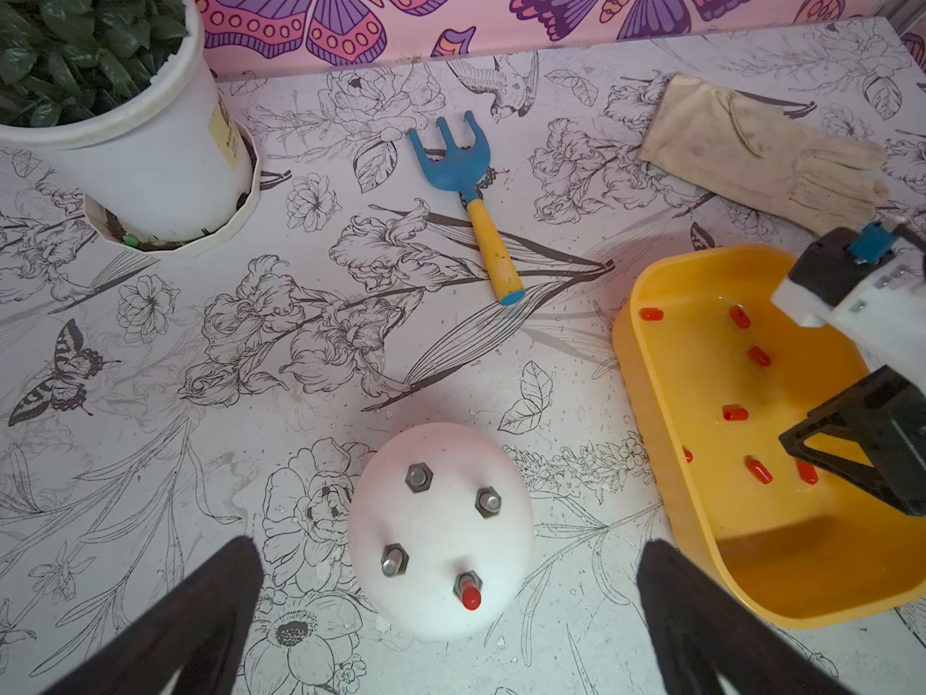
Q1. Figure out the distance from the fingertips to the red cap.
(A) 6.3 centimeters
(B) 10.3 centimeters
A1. (B)

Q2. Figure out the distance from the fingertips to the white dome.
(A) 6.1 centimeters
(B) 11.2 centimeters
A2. (B)

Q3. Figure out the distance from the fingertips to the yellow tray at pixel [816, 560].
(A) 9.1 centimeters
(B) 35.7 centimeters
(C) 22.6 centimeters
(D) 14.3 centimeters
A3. (B)

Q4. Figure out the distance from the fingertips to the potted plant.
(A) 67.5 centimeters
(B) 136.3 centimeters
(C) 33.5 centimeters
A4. (C)

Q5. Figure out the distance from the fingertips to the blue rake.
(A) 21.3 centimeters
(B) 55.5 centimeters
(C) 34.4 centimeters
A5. (C)

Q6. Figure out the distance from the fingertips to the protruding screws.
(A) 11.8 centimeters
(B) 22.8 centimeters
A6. (A)

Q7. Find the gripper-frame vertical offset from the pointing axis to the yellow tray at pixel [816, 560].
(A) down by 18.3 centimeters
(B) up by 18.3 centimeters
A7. (A)

